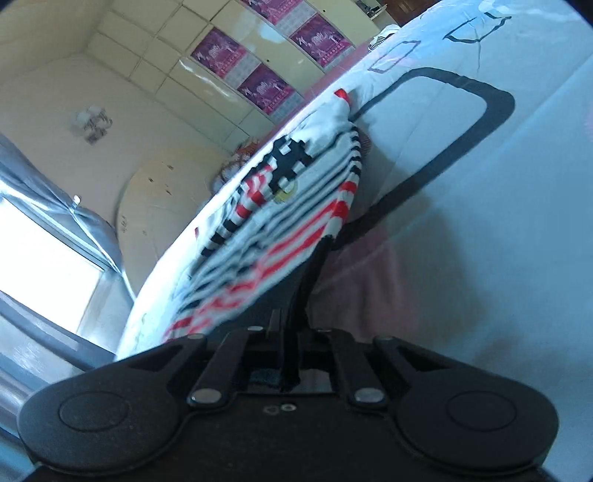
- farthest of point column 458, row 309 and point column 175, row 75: point column 175, row 75
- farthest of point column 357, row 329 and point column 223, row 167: point column 223, row 167
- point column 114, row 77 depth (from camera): 208 cm
